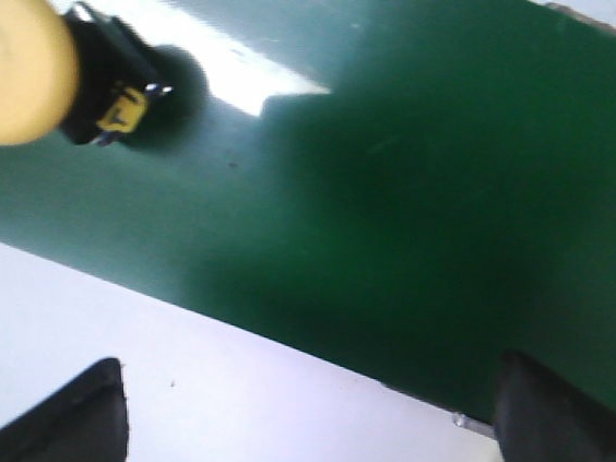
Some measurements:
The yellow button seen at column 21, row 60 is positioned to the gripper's left.
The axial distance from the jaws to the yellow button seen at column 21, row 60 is 0.9 cm.
